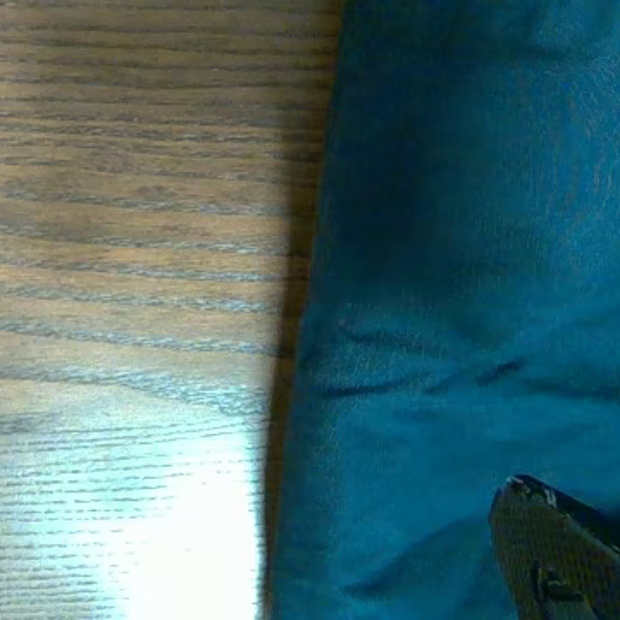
Input: gripper pushed 0.24 m where it points... still short of the navy cloth located at (546, 259)?
Output: No.
Input: Tell me which way, left or right, the TCP should go for the navy cloth located at (546, 259). Reply in plain English.
Output: The answer is right.
